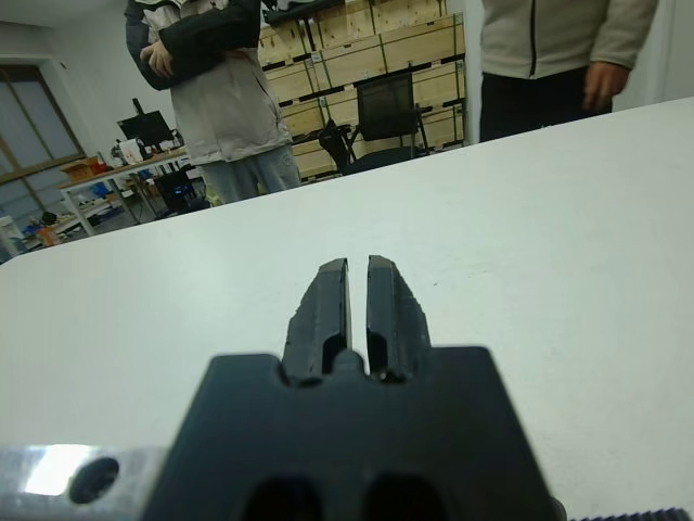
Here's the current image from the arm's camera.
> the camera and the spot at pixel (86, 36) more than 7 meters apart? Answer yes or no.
No.
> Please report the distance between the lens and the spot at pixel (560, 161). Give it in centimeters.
40.4 centimeters or so.
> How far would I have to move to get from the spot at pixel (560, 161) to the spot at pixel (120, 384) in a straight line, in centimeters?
About 50.9 centimeters apart.
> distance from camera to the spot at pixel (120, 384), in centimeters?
The spot at pixel (120, 384) sits about 22.4 centimeters away.
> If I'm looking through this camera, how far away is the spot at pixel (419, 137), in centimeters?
Its depth is about 233.9 centimeters.
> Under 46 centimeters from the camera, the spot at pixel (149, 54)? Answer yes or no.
No.
